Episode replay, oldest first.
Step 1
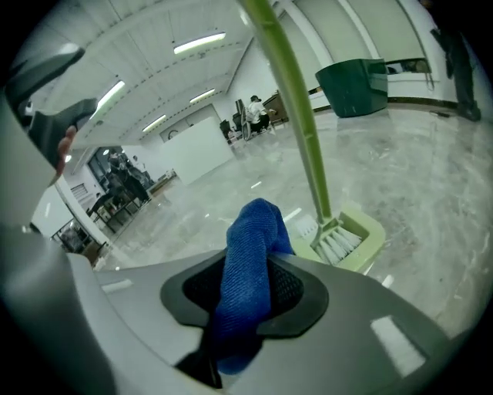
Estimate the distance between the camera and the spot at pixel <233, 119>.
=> 557 centimetres
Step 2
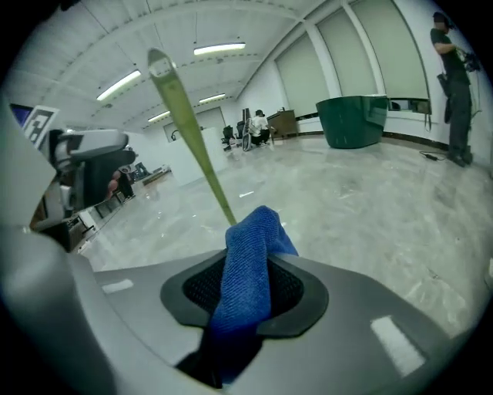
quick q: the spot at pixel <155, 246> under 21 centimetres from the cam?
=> no
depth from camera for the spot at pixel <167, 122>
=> 535 centimetres
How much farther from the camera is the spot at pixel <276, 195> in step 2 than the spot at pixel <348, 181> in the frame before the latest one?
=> 33 centimetres
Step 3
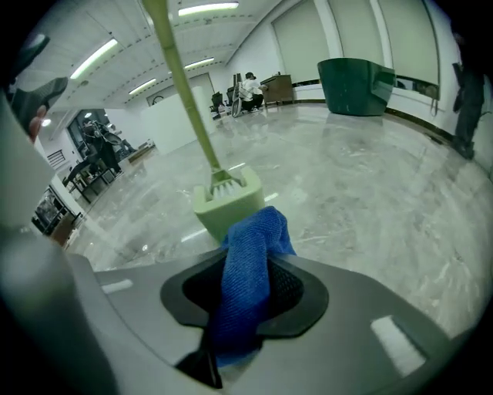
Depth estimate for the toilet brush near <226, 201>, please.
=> 13 centimetres
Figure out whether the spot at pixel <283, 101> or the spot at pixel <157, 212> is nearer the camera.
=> the spot at pixel <157, 212>
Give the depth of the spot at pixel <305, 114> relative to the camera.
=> 102 centimetres
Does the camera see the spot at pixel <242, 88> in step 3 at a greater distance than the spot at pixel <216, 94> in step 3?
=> no
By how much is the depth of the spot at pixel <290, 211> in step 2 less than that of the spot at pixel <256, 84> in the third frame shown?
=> 176 centimetres
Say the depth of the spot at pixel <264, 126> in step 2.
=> 293 centimetres
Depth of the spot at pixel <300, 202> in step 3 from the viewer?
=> 24 centimetres
